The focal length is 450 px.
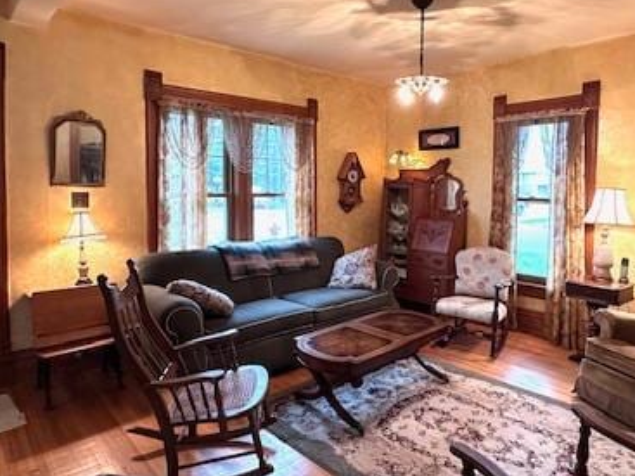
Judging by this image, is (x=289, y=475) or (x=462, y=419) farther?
(x=462, y=419)

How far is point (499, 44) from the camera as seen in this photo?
3919mm

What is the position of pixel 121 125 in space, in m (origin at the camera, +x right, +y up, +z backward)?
(-1.59, 0.94, -3.78)

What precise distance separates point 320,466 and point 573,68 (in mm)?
3914

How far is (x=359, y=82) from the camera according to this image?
5336mm

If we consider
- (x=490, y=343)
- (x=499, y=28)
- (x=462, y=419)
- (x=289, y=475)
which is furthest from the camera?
(x=490, y=343)

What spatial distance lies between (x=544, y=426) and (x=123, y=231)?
134 inches

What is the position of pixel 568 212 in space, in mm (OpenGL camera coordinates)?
(2335, 254, -4070)

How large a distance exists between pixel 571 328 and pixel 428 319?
1.60m

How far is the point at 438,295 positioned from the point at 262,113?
255 centimetres

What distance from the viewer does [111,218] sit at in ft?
12.6

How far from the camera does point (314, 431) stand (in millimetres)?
2814

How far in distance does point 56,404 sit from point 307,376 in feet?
5.57

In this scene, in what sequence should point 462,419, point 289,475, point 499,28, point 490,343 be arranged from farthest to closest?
point 490,343 > point 499,28 > point 462,419 > point 289,475

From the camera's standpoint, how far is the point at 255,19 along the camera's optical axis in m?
3.49

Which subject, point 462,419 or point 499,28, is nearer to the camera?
point 462,419

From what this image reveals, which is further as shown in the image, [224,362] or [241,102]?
[241,102]

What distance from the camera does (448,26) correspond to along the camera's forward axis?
3.51m

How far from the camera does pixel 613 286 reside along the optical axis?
3576mm

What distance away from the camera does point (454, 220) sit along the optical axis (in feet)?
15.8

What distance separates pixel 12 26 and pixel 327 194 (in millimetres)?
3159

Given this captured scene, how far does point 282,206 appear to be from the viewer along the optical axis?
4.88 meters

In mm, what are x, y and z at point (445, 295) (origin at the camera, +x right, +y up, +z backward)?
(1318, -560, -4614)
